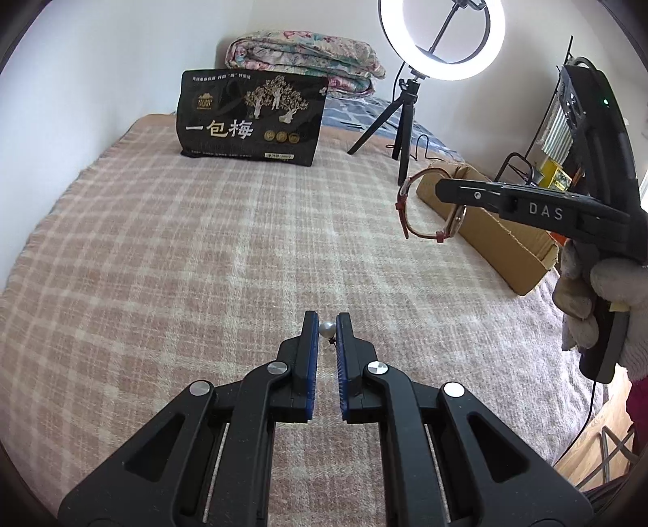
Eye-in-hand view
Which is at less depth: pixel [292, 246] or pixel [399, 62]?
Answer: pixel [292, 246]
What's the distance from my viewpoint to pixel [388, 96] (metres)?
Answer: 1.459 meters
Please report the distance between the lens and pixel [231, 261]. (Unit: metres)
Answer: 0.229 meters
